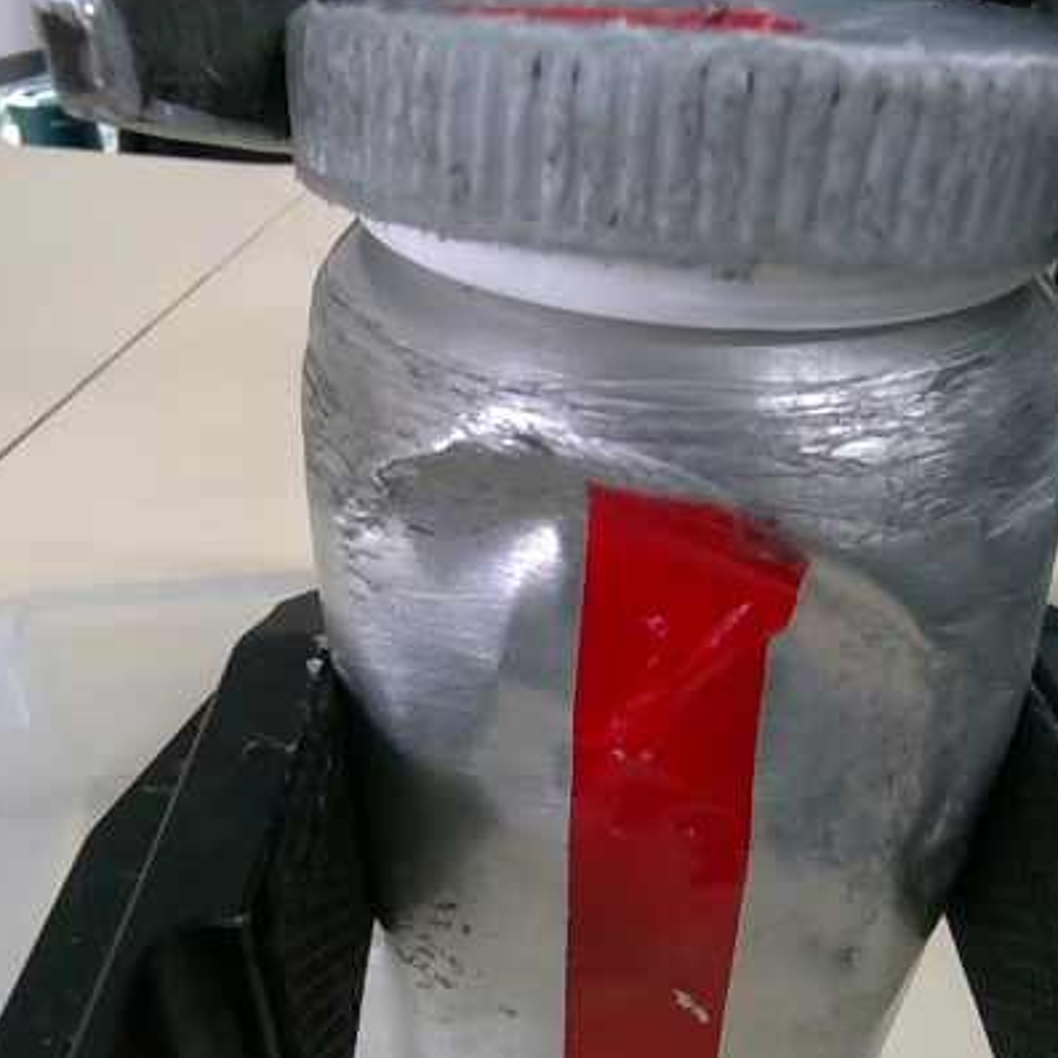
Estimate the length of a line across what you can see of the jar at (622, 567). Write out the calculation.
Actual size ≈ 4.6 cm
Edges: (318, 567), (1051, 567)
Size in pixels = 1051 − 318 = 733 px
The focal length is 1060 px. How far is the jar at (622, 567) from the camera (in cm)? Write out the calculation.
Depth = focal length × actual size ÷ size in pixels = 1060 × 4.6 ÷ 733 = 6.7 cm
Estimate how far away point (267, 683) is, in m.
0.073
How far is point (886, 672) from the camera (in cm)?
6.0
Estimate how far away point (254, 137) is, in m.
0.062
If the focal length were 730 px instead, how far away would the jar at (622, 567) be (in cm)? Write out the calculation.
Depth = focal length × actual size ÷ size in pixels = 730 × 4.6 ÷ 733 = 4.6 cm
